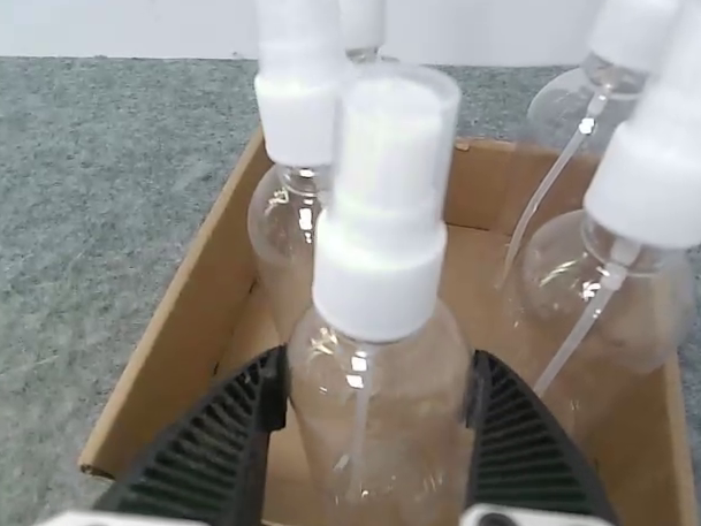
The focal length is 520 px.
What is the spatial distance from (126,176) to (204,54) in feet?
0.472

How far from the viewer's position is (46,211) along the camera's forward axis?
11.52 inches

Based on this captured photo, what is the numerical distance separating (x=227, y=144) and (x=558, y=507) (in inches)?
11.26

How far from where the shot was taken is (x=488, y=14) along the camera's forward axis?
1.271 ft

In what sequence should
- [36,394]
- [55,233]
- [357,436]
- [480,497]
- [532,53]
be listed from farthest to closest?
[532,53] > [55,233] > [36,394] > [357,436] > [480,497]

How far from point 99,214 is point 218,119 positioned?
0.320ft

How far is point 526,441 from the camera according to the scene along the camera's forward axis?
104 mm

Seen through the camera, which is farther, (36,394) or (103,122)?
(103,122)

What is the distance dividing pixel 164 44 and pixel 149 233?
0.193 meters

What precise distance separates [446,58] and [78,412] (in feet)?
1.174

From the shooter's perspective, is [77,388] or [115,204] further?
[115,204]

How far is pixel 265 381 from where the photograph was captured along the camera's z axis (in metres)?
0.123

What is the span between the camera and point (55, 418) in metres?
0.219

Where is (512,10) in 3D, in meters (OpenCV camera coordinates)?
(0.118, -0.184, 0.379)

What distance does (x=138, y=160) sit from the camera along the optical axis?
1.037ft

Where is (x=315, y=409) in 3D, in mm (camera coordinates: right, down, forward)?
(-8, 34, 122)

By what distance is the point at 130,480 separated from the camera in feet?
0.306

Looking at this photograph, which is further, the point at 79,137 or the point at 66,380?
the point at 79,137

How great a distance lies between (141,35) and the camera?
395 mm

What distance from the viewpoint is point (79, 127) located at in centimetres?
33.6

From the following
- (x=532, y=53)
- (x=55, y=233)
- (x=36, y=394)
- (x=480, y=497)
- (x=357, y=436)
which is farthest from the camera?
(x=532, y=53)

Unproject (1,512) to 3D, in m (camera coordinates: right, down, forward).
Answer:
(-0.132, 0.095, 0.196)

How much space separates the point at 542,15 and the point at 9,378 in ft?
1.308
